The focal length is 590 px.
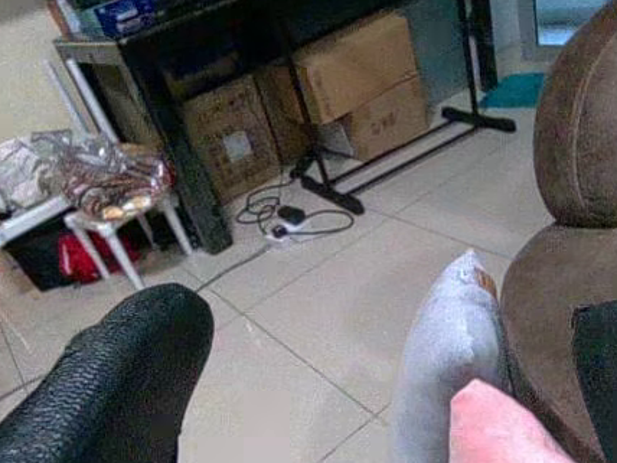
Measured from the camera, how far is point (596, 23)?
807mm

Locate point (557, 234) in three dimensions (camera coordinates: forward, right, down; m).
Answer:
(0.854, 0.369, 0.004)

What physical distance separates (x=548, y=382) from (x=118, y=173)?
54.67 inches

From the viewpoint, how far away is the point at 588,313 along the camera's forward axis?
10.1 centimetres

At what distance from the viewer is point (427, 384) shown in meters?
0.770

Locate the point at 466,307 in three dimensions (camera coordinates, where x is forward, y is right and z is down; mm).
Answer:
(785, 215, 104)

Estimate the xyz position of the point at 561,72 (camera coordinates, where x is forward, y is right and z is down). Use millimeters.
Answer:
(806, 349, -218)

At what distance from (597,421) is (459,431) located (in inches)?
25.07

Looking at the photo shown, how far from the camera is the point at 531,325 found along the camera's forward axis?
715 millimetres

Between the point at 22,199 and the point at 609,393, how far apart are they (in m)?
2.120

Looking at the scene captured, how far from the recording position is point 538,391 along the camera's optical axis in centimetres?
66.0

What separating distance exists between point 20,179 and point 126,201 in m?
0.474

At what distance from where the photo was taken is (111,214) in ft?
5.670

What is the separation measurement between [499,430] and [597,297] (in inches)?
7.84

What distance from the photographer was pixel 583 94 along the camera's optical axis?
2.545 feet

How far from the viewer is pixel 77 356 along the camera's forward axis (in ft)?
0.239

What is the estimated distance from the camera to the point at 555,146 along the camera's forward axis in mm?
806

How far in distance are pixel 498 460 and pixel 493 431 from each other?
0.035 meters
